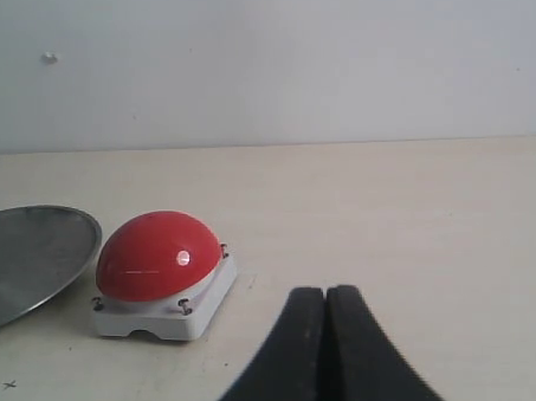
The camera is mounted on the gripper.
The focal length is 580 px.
Query: Does the TCP fall short of the red button after 200 mm along its heading?
Result: Yes
Query: Estimate the left/right move needed to align the gripper with the red button. In millimeters, please. Answer in a sentence.
Result: My estimate is 109 mm left.
